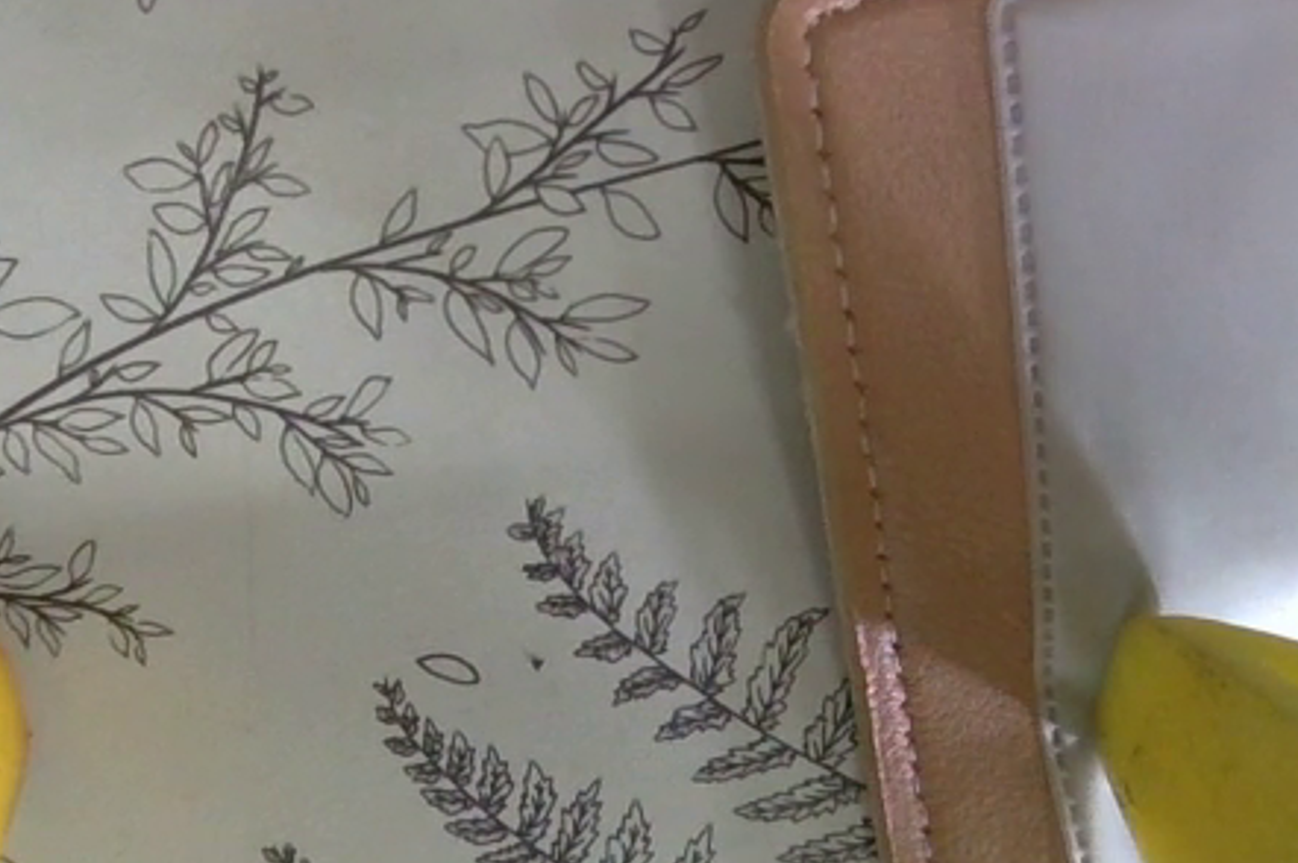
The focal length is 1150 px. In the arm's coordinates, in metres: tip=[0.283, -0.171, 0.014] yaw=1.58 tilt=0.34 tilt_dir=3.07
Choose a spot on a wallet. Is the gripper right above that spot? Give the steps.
Wallet: at (1123, 165)
Spot straight below the gripper: (557, 678)
Gap right in the picture ≈ 0.042 m
Gap up in the picture ≈ 0.042 m
Picture right, in the arm's axes = (cos(yaw), sin(yaw)) = (cos(1.58), sin(1.58)) = (-0.009, 1.000)
Picture up, in the arm's axes = (-sin(yaw), cos(yaw)) = (-1.000, -0.009)
Move = gap right × picture right + gap up × picture up = 0.042 × (-0.009, 1.000) + 0.042 × (-1.000, -0.009) = (-0.042, 0.042) m
Goal = tip + move = (0.283, -0.171) + (-0.042, 0.042) = (0.241, -0.129) m
Distance to move = √((-0.042)² + 0.042²) = 0.059 m
Lined up (within 0.02 m)? 0.059 ≥ 0.02, so no
